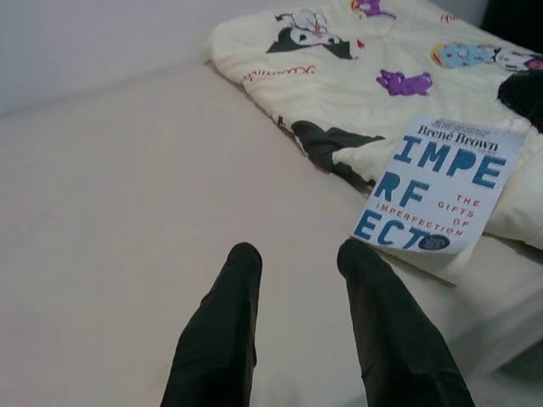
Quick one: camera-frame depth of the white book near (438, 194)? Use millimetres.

Its depth is about 449 mm.

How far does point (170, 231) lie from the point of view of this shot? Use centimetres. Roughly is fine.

52 cm.

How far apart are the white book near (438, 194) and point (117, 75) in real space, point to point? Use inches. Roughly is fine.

Around 32 in.

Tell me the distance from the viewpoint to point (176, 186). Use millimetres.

The camera is 591 mm from point (176, 186).

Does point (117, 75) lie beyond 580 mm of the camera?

Yes

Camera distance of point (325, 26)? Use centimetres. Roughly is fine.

Maybe 88 cm.

